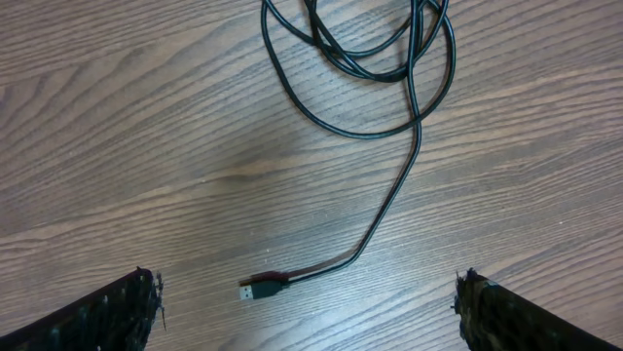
In OpenGL-style texture coordinates with v = 0 at the bottom of the image, which has the greater v, the coil at (x=375, y=53) or the USB plug at (x=261, y=289)?
(A) the USB plug
(B) the coil
(B)
If you index the photo as a matrix with rows counted from the top, does the coil at (x=375, y=53) sit in an earlier row than the USB plug at (x=261, y=289)?
(A) no
(B) yes
(B)
If the USB plug at (x=261, y=289) tows the coil at (x=375, y=53) behind it, which way is the pair heading in the image, left or right?
(A) left
(B) right
(A)
Swiping on a touchscreen showing this image from the coil at (x=375, y=53) straight over to the USB plug at (x=261, y=289), would the swipe go left or right?
(A) right
(B) left
(B)
